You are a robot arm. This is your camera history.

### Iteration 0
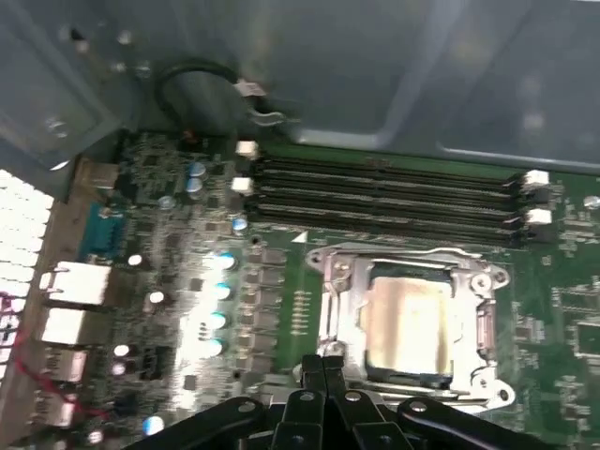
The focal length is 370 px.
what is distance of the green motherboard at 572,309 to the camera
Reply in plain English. It's 18.6 centimeters away.
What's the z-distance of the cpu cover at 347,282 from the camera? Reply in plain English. The depth is 18.4 centimeters.
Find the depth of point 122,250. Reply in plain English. Its depth is about 19.1 centimeters.

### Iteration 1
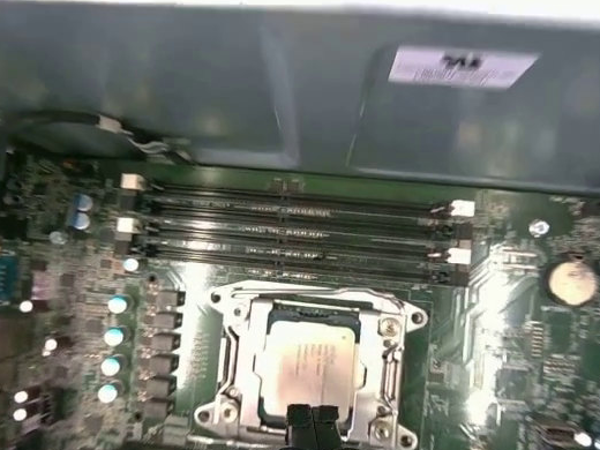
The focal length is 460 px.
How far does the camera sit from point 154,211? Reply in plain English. Around 21.5 centimeters.
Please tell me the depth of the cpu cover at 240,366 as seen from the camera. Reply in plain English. The depth is 20.6 centimeters.
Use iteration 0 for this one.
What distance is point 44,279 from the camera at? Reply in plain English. It's 15.7 centimeters away.
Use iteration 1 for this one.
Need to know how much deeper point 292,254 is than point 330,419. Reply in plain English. Just about 6.9 centimeters.
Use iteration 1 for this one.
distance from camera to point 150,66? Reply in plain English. That's 12.7 centimeters.
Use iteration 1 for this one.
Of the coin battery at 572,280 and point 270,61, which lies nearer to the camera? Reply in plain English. Point 270,61 sits closer.
